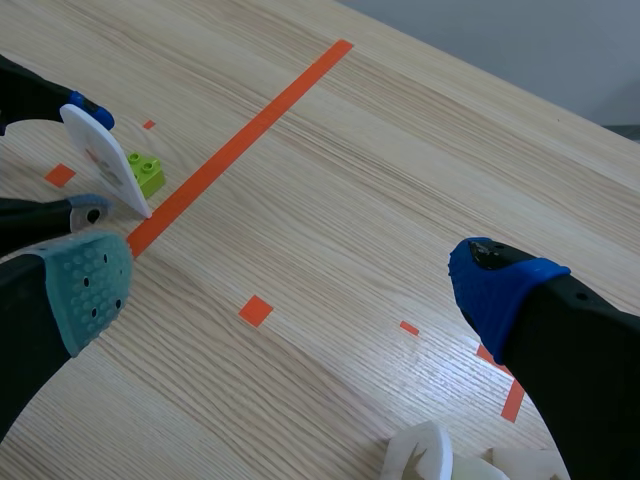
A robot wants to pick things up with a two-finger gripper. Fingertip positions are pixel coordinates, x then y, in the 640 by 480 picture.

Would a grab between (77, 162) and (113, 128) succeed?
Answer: Yes

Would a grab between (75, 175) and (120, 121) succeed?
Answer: Yes

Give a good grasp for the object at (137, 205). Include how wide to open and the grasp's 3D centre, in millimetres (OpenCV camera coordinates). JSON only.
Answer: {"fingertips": [[83, 161], [117, 134]], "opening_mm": 31, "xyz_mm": [-164, -66, 282]}

